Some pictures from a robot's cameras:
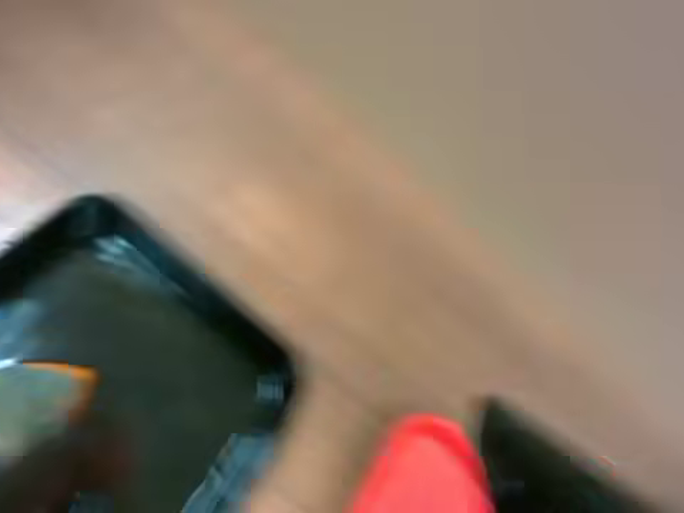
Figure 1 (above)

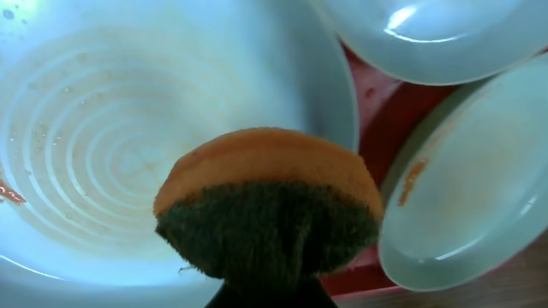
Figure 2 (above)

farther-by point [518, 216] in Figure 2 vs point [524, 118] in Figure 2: 1.7 inches.
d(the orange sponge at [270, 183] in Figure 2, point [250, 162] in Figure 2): 0.3 inches.
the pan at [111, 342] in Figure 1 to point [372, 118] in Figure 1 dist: 13.1 inches.
